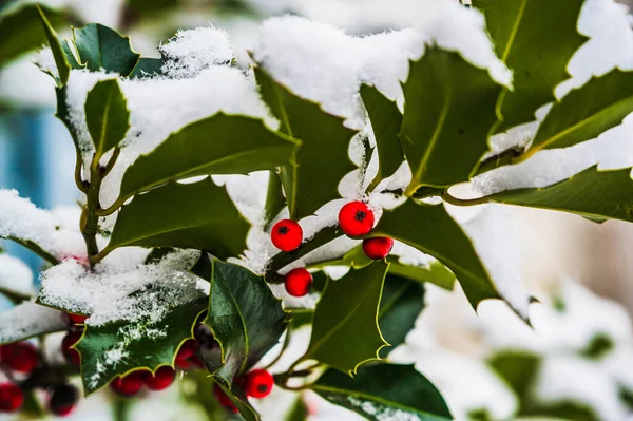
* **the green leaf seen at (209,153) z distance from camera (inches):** 9.0
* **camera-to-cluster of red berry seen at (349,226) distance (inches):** 9.6
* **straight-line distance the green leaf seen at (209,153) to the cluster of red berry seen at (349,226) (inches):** 1.7
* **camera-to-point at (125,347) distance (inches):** 9.4
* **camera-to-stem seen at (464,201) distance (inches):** 10.0
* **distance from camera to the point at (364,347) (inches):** 10.5
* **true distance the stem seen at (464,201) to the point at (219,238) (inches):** 2.7
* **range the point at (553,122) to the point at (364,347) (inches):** 3.3
